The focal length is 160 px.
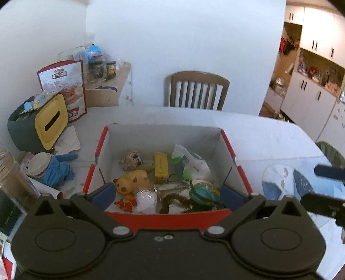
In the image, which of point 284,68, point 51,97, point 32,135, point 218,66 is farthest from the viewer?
point 284,68

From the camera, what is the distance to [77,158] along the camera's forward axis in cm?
40.1

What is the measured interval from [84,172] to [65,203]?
333 millimetres

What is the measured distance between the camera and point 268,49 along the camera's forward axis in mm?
1033

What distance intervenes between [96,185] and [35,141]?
0.257m

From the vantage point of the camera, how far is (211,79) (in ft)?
3.568

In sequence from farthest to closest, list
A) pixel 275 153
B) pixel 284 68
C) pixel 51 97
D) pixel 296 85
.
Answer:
pixel 284 68
pixel 296 85
pixel 275 153
pixel 51 97

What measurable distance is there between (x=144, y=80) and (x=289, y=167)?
1.125 meters

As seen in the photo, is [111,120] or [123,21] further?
[123,21]

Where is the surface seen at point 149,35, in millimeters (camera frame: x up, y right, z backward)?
(797, -144, -946)

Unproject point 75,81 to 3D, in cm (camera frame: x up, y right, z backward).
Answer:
(22.9, -32.7, -46.1)

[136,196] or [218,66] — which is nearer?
[136,196]

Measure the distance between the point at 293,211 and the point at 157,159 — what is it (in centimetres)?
33.2

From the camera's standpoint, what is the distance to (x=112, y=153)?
392 millimetres

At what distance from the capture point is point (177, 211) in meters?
0.288

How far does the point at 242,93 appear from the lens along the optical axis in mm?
1323

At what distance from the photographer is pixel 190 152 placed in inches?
13.70

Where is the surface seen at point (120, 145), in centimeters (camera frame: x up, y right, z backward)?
(0.4, -12.0, -38.1)

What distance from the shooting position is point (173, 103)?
3.893ft

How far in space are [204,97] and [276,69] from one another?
2.432 m

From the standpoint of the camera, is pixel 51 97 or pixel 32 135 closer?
pixel 32 135

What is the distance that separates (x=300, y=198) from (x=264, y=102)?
10.060ft

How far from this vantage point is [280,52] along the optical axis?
213.7 cm
